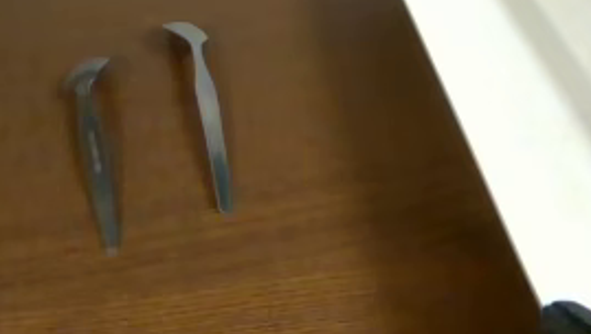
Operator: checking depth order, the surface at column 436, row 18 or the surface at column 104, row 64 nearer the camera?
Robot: the surface at column 436, row 18
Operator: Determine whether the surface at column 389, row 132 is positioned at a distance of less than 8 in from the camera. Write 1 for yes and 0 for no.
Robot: 0
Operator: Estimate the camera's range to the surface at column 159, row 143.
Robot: 12.9 in
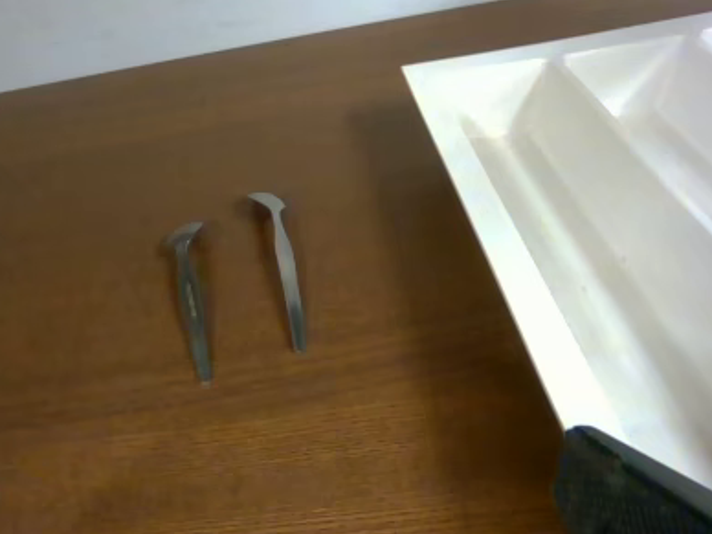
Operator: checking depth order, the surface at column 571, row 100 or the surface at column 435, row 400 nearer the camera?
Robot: the surface at column 435, row 400
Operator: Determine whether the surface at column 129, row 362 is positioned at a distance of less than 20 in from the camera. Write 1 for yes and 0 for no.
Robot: 1
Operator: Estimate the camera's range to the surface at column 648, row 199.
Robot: 12.0 in
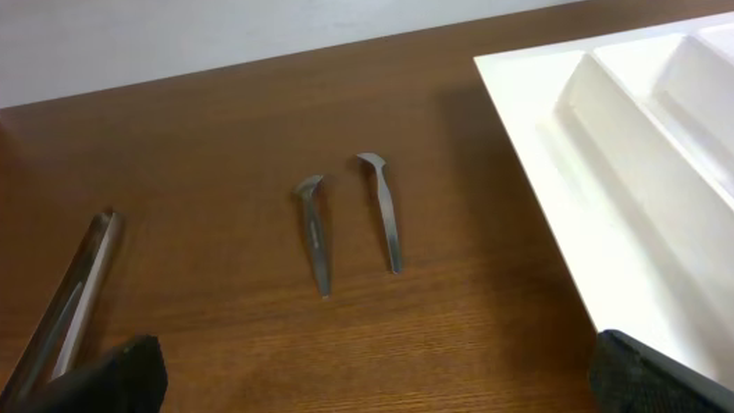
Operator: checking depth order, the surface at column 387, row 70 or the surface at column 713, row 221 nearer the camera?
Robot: the surface at column 713, row 221
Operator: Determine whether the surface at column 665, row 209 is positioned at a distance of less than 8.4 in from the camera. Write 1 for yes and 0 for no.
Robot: 0
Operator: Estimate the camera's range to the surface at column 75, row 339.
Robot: 11.7 in
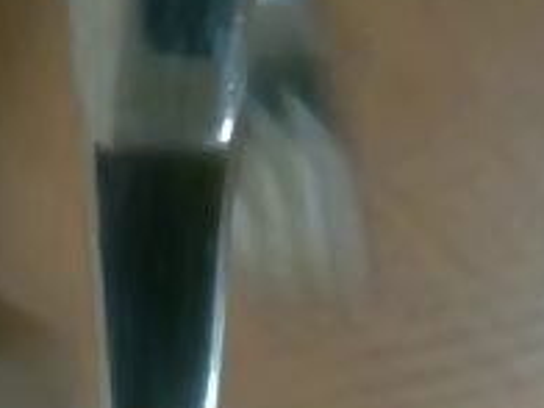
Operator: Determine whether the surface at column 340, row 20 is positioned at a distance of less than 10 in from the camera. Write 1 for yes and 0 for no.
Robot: 1
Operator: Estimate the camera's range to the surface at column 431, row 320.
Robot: 6.4 in
